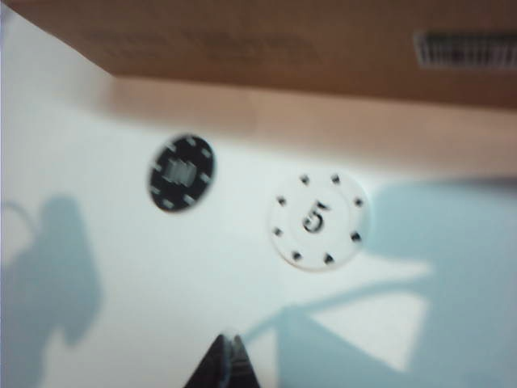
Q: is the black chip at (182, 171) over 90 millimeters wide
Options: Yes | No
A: No
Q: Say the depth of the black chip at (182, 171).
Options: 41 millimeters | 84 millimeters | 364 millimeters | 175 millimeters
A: 175 millimeters
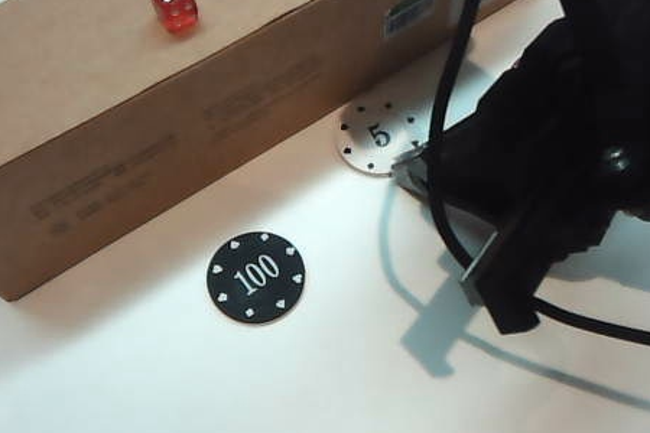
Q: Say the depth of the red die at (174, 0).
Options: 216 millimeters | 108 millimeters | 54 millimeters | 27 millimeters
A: 216 millimeters
